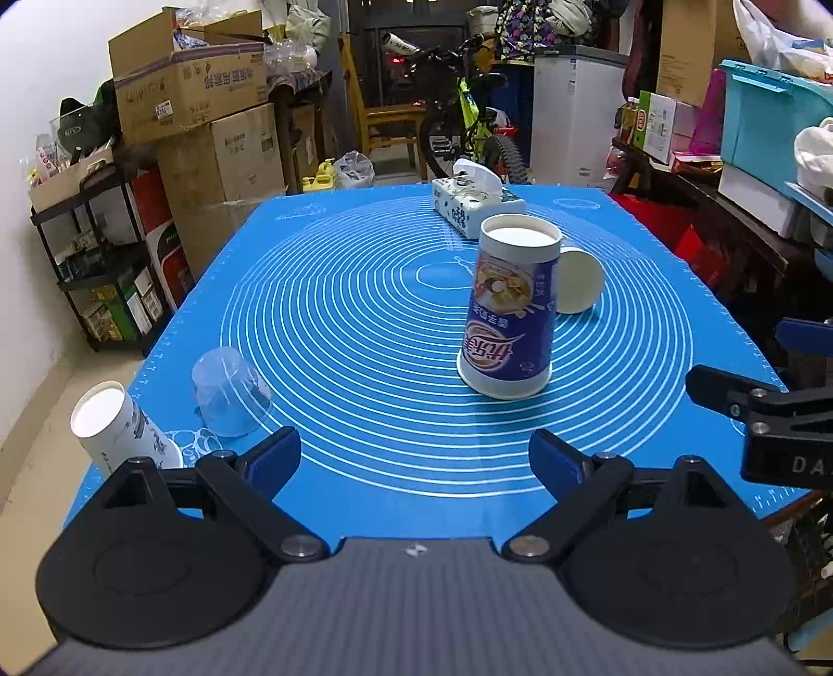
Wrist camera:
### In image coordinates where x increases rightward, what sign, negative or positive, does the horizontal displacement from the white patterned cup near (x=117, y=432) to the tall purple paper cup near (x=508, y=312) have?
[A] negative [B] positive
B

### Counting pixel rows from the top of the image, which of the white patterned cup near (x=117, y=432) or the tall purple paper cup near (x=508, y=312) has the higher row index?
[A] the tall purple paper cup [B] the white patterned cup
B

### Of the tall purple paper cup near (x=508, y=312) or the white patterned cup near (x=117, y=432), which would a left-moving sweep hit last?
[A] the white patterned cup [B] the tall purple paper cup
A

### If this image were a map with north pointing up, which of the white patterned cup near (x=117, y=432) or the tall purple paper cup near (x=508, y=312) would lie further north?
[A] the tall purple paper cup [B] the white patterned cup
A

